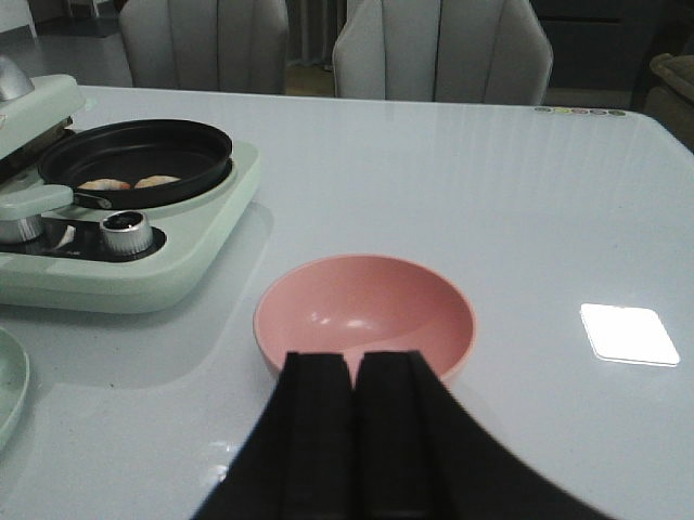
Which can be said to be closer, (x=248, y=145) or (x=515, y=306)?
(x=515, y=306)

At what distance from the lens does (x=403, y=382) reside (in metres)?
0.101

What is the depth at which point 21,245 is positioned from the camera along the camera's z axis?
38.6cm

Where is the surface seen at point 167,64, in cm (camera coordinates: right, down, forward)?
(-51.7, -53.8, 157.9)

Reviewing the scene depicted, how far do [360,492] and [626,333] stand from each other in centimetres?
39.5

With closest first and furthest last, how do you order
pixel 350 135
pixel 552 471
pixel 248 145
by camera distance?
1. pixel 552 471
2. pixel 248 145
3. pixel 350 135

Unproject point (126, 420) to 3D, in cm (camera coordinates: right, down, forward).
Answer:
(-13.5, 10.7, 33.3)

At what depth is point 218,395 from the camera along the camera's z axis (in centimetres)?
35.1

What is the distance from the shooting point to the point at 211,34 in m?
1.564

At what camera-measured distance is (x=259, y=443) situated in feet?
0.271

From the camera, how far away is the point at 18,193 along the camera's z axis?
36.8cm

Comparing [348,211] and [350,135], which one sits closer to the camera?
[348,211]

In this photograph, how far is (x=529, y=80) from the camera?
1.156 meters

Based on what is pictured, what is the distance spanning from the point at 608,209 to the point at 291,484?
588 mm

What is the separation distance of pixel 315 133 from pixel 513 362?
18.96 inches

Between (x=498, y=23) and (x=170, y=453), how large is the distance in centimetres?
116.5

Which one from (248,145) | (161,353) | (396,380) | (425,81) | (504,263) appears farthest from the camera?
(425,81)

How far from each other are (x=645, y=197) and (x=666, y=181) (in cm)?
6.2

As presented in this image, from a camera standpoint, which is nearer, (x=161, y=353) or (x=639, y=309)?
(x=161, y=353)

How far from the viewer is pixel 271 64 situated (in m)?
1.459

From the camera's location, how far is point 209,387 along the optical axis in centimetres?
35.7

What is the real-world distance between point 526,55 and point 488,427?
1.017m

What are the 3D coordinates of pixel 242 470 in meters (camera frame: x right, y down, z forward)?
(-0.014, 0.032, 0.076)
